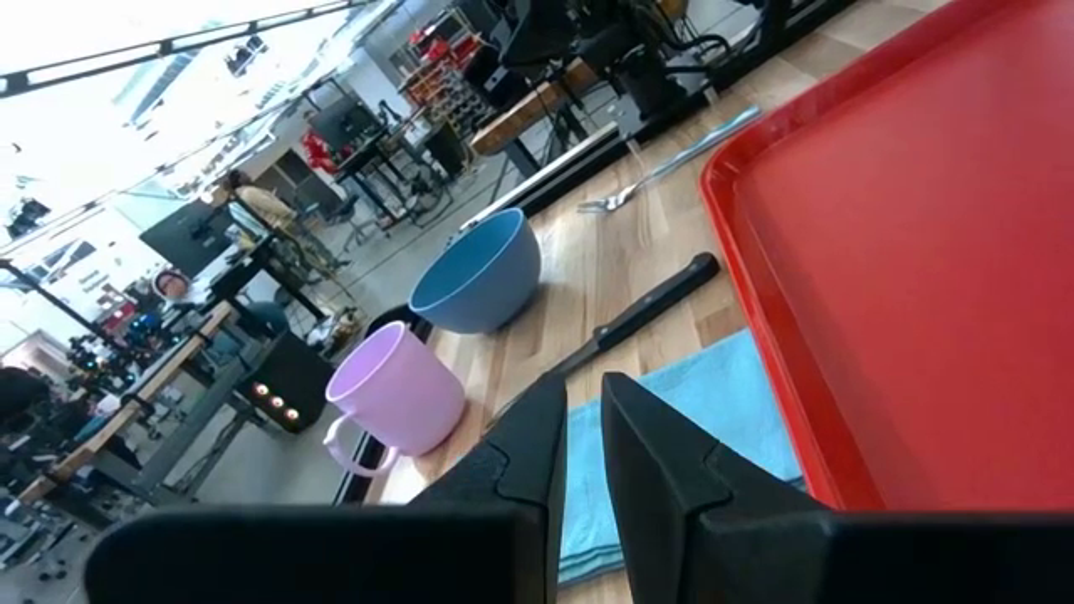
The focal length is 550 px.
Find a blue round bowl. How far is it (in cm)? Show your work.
Location: (475, 287)
Endpoints: (437, 325), (531, 231)
Span in pixels = sqrt((531 - 437)**2 + (325 - 231)**2) = 133 px
Real span ~ 12.7 cm
Distance from the camera = focal length * real span / span in pixels = 550 * 12.7 / 133 = 52.5 cm
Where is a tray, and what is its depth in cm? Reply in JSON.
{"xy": [890, 193], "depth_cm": 33.0}
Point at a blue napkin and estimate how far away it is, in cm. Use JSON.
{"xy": [714, 386], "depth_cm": 30.0}
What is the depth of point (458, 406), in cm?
46.2
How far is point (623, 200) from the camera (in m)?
0.587
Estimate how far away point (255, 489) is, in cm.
324.5
